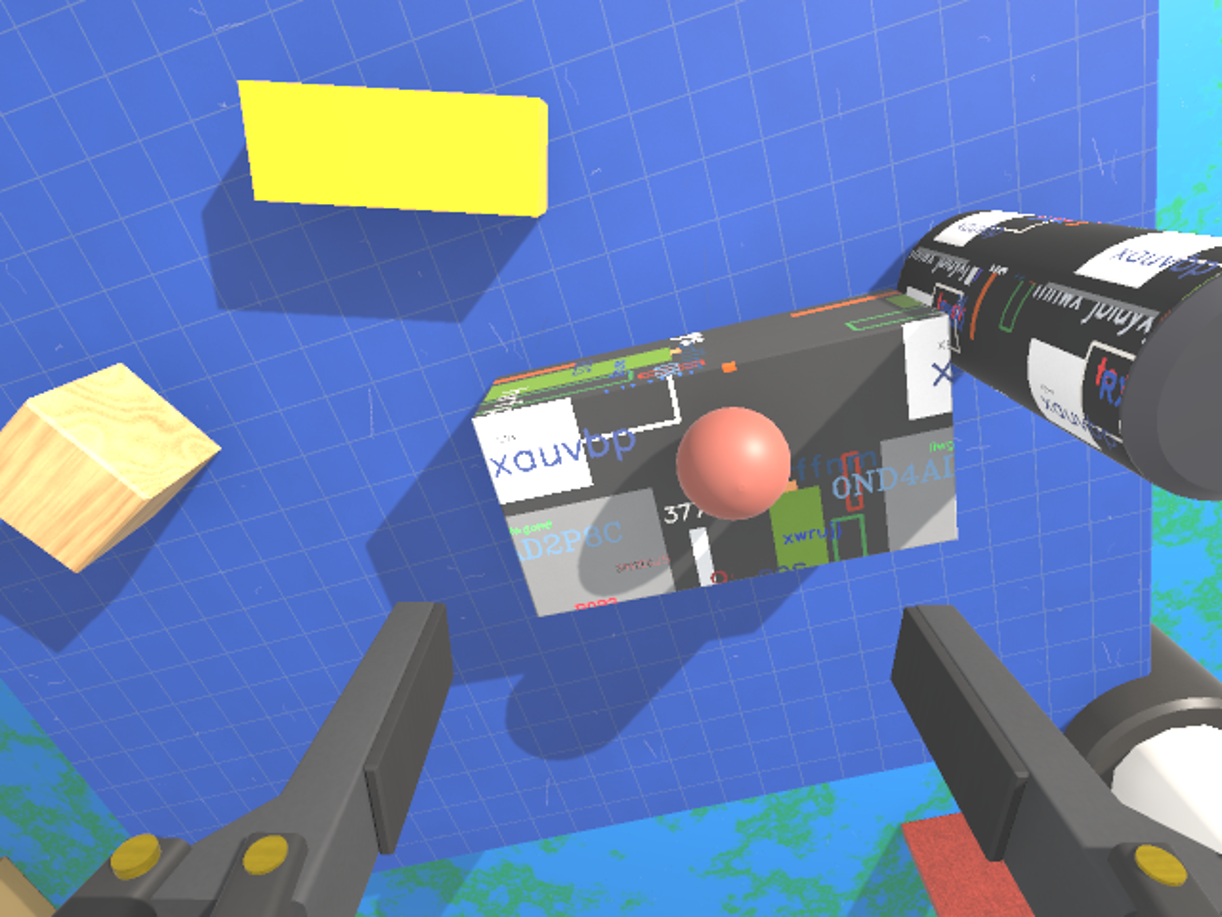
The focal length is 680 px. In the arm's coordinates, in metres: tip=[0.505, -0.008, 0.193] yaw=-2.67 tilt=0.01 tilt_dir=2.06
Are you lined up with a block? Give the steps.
Block: pixel (396, 148)
Spot straight below the gripper: (650, 437)
Gap right in the image ≈ -0.082 m
Gap up in the image ≈ 0.090 m
Image right, in the arm's axes = (cos(yaw), sin(yaw)) = (cos(-2.67), sin(-2.67)) = (-0.891, -0.454)
Image up, in the arm's axes = (-sin(yaw), cos(yaw)) = (0.454, -0.891)
Move = gap right · image right + gap up · image up = -0.082 · (-0.891, -0.454) + 0.090 · (0.454, -0.891) = (0.114, -0.043) m
Goal = tip + move = (0.505, -0.008) + (0.114, -0.043) = (0.619, -0.051) m
Distance to move = √(0.114² + (-0.043)²) = 0.122 m
Lined up (within 0.02 m)? 0.122 ≥ 0.02, so no
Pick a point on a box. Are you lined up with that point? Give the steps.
Box: pixel (634, 411)
Spot straight below the gripper: (650, 437)
Gap right in the image ≈ -0.005 m
Gap up in the image ≈ 0.009 m
Image right, in the arm's axes = (cos(yaw), sin(yaw)) = (cos(-2.67), sin(-2.67)) = (-0.891, -0.454)
Image up, in the arm's axes = (-sin(yaw), cos(yaw)) = (0.454, -0.891)
Move = gap right · image right + gap up · image up = -0.005 · (-0.891, -0.454) + 0.009 · (0.454, -0.891) = (0.009, -0.006) m
Goal = tip + move = (0.505, -0.008) + (0.009, -0.006) = (0.514, -0.014) m
Distance to move = √(0.009² + (-0.006)²) = 0.011 m
Lined up (within 0.02 m)? 0.011 < 0.02, so yes
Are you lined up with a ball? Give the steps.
Ball: pixel (734, 463)
Spot straight below the gripper: (650, 437)
Gap right in the image ≈ 0.022 m
Gap up in the image ≈ 0.006 m, ignoring height (the point only appears below the landing spot because of the viewpoint)
Image right, in the arm's axes = (cos(yaw), sin(yaw)) = (cos(-2.67), sin(-2.67)) = (-0.891, -0.454)
Image up, in the arm's axes = (-sin(yaw), cos(yaw)) = (0.454, -0.891)
Move = gap right · image right + gap up · image up = 0.022 · (-0.891, -0.454) + 0.006 · (0.454, -0.891) = (-0.017, -0.015) m
Goal = tip + move = (0.505, -0.008) + (-0.017, -0.015) = (0.488, -0.023) m
Distance to move = √((-0.017)² + (-0.015)²) = 0.023 m
Lined up (within 0.02 m)? 0.023 ≥ 0.02, so no
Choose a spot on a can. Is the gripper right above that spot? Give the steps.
Can: pixel (1089, 333)
Spot straight below the gripper: (650, 437)
Gap right in the image ≈ 0.094 m
Gap up in the image ≈ 0.050 m
Image right, in the arm's axes = (cos(yaw), sin(yaw)) = (cos(-2.67), sin(-2.67)) = (-0.891, -0.454)
Image up, in the arm's axes = (-sin(yaw), cos(yaw)) = (0.454, -0.891)
Move = gap right · image right + gap up · image up = 0.094 · (-0.891, -0.454) + 0.050 · (0.454, -0.891) = (-0.061, -0.087) m
Goal = tip + move = (0.505, -0.008) + (-0.061, -0.087) = (0.444, -0.095) m
Distance to move = √((-0.061)² + (-0.087)²) = 0.106 m
Lined up (within 0.02 m)? 0.106 ≥ 0.02, so no
